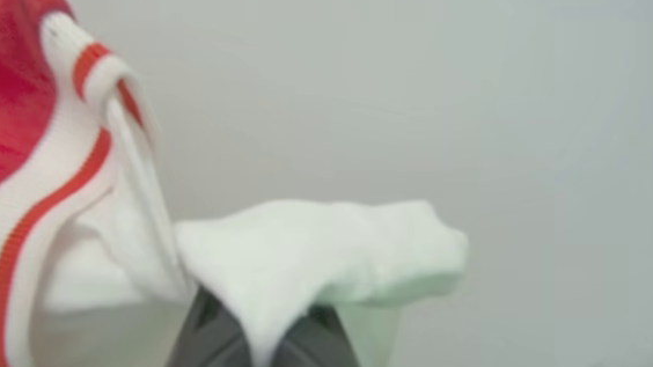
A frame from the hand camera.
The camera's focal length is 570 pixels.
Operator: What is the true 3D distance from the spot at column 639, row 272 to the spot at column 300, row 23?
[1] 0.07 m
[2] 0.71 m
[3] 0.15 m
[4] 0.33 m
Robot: 4
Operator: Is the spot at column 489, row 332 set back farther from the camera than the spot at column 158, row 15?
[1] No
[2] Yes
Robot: 2
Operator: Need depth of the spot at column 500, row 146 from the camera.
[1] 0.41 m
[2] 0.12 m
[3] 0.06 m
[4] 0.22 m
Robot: 1
